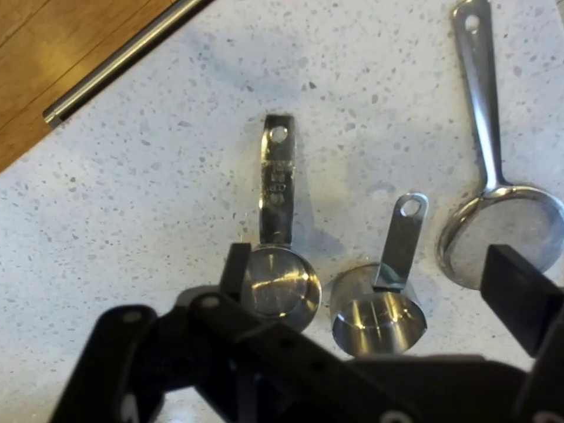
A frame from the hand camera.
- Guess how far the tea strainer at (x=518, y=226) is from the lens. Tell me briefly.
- About 24.8 centimeters from the camera.
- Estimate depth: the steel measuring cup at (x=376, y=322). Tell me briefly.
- That's 26.3 centimeters.
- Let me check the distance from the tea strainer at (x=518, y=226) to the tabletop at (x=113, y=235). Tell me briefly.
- 24.1 centimeters or so.
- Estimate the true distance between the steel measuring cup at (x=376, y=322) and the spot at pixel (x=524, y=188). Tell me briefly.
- Estimated: 11.4 centimeters.
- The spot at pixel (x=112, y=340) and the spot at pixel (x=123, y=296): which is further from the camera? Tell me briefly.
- Probably the spot at pixel (x=123, y=296).
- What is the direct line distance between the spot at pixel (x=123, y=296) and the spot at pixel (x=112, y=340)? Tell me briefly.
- Roughly 20.5 centimeters.
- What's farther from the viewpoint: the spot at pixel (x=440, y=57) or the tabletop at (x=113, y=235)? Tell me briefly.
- My answer is the tabletop at (x=113, y=235).
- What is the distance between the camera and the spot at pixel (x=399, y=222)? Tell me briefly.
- The camera is 25.3 centimeters from the spot at pixel (x=399, y=222).
